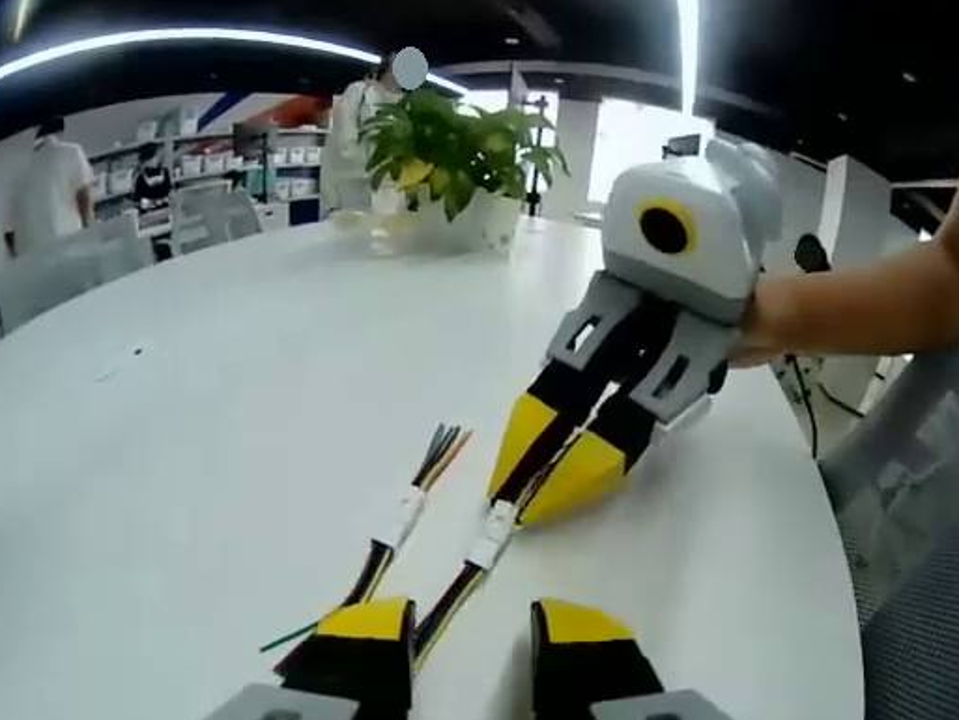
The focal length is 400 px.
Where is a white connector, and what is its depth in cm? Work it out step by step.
Position in the image: (488, 547)
Opposite edges: (479, 566), (510, 504)
Apparent size = √((510 − 479)² + (566 − 504)²) = 69 px
Physical size ≈ 2.9 cm
Distance from the camera = focal length × physical size / apparent size = 400 × 2.9 / 69 = 16.8 cm
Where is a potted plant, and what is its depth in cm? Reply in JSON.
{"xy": [455, 163], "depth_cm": 55.7}
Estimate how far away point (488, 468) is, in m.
0.204
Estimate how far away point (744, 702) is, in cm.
9.6
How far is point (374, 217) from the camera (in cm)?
67.0
